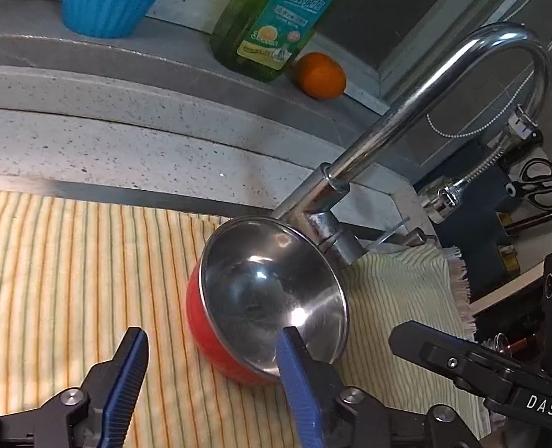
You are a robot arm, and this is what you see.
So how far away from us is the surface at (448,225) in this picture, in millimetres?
Approx. 536 millimetres.

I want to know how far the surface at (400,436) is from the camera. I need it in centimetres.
Approx. 6.5 centimetres.

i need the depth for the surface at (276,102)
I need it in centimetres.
Approx. 36.8 centimetres.

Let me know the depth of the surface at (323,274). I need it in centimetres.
Approx. 22.9 centimetres.

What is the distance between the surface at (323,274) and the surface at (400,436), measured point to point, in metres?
Approx. 0.165 metres.

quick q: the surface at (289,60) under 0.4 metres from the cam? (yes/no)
Yes.

